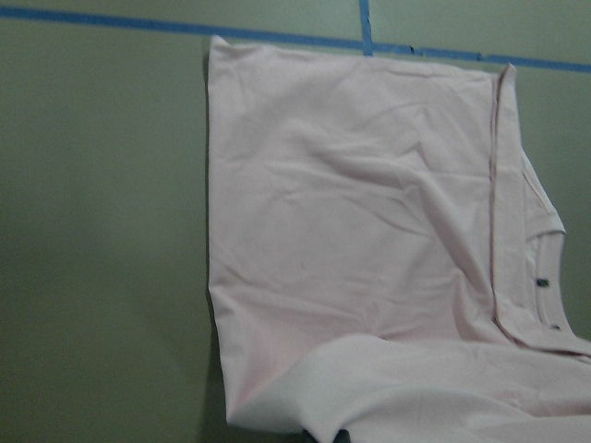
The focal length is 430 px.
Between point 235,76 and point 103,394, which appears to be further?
point 235,76

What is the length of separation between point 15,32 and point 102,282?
22.7cm

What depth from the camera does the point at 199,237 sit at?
1.153 feet

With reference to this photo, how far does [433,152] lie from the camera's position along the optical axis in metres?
0.401

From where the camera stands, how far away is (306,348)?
34.6 centimetres

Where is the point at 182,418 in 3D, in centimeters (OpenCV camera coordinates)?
(-8.5, 14.7, 32.3)

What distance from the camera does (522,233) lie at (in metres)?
0.399

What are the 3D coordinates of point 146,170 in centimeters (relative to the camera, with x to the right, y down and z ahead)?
(-12.4, -4.5, 35.6)

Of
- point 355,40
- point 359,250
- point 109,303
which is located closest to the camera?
point 109,303

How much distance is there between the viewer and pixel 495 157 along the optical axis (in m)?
0.410

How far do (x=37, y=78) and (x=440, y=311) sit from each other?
0.393m

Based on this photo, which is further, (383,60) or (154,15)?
(383,60)

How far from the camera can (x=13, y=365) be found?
1.026 feet

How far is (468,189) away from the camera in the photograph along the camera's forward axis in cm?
39.8

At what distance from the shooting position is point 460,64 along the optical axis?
0.426m

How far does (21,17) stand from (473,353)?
464 mm

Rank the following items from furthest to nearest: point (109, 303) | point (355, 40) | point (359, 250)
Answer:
point (355, 40) → point (359, 250) → point (109, 303)

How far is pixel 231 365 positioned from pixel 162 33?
0.955 ft

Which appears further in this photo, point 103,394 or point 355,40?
point 355,40

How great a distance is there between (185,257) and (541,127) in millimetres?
365

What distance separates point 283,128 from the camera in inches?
15.06

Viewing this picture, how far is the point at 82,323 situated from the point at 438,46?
407 mm

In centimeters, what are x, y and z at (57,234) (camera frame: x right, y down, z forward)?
(-18.6, 0.8, 33.5)
